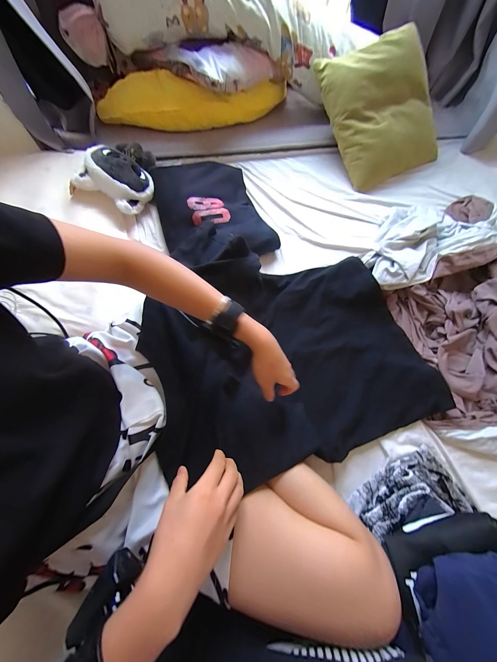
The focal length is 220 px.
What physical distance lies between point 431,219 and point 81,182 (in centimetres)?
93.0

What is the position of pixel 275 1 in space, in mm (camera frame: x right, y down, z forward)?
(87, -1047, 686)

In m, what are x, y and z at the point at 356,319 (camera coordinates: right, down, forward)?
(0.276, -0.029, 0.555)

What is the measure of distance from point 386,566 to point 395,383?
312 mm

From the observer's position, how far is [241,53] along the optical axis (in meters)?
0.699

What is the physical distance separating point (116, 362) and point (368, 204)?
34.85 inches

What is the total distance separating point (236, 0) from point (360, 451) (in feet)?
3.994

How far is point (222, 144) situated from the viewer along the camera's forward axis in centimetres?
78.8

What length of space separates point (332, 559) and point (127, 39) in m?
1.323

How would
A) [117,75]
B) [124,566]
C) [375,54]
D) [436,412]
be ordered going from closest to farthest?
1. [124,566]
2. [436,412]
3. [375,54]
4. [117,75]

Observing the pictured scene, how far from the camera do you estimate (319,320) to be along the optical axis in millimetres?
557

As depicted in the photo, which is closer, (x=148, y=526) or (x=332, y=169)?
(x=148, y=526)

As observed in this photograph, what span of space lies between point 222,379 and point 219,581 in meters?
0.254

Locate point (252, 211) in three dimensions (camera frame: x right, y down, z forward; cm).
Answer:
(1.4, -37.4, 67.4)

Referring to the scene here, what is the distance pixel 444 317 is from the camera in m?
0.549

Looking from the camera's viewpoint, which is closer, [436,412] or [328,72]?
[436,412]

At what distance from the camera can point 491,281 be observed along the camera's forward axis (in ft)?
1.775

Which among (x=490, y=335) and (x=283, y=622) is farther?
(x=490, y=335)

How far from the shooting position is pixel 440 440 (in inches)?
18.37

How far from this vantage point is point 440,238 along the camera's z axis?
618 mm

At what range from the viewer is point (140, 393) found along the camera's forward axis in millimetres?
335

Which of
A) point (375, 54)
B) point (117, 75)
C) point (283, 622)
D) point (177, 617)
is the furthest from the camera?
point (117, 75)

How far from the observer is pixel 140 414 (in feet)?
1.035
